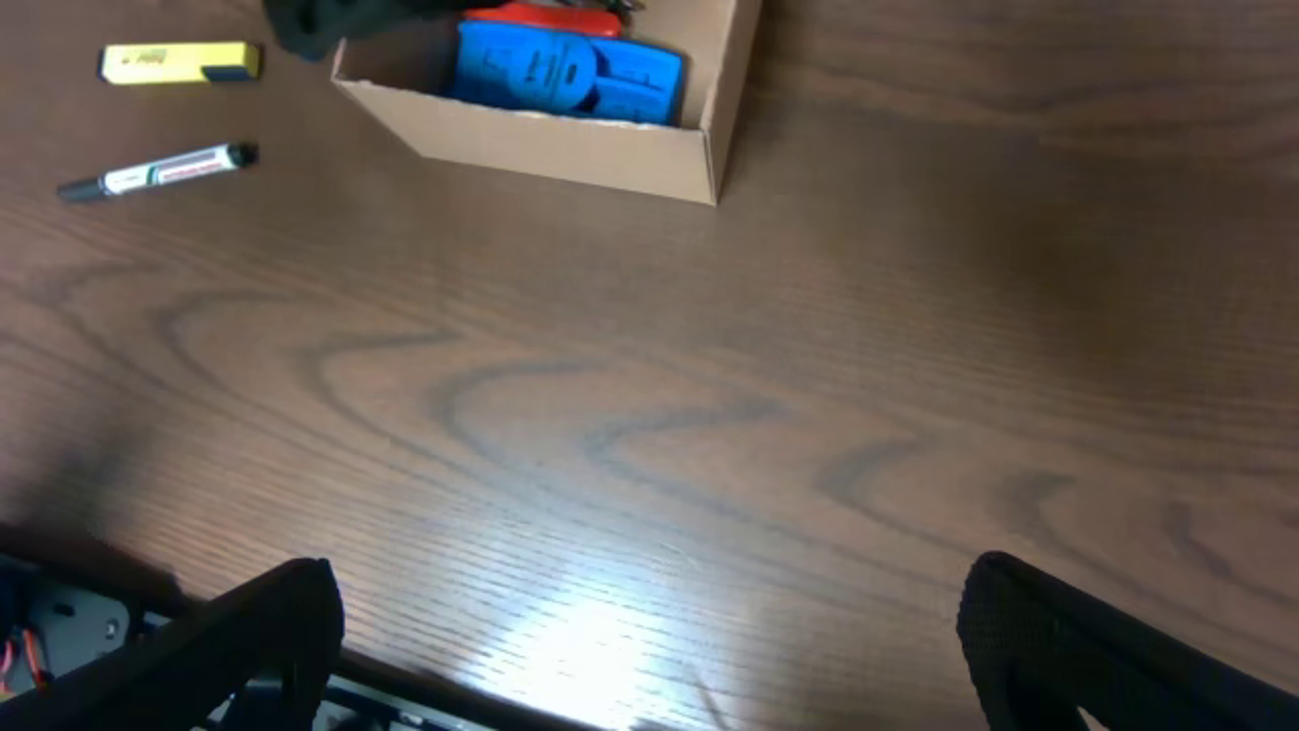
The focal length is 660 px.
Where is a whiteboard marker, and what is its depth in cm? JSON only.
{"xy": [224, 159], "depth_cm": 42.3}
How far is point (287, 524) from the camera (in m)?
0.407
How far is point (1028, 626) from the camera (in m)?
0.078
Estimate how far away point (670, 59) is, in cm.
37.9
